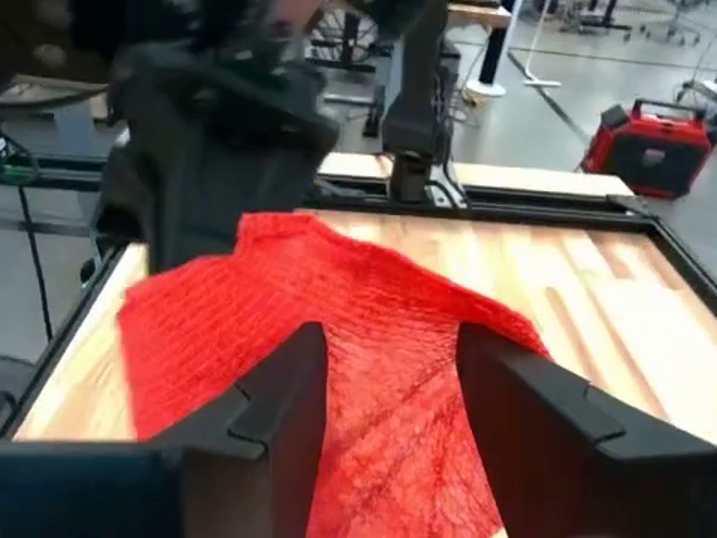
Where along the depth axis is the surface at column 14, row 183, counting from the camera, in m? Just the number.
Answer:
0.661
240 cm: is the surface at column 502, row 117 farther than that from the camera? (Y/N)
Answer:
Y
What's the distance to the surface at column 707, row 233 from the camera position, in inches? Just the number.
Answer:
88.4
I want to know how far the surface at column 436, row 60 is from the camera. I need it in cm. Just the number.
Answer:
55.8
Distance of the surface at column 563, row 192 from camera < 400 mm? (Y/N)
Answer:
N
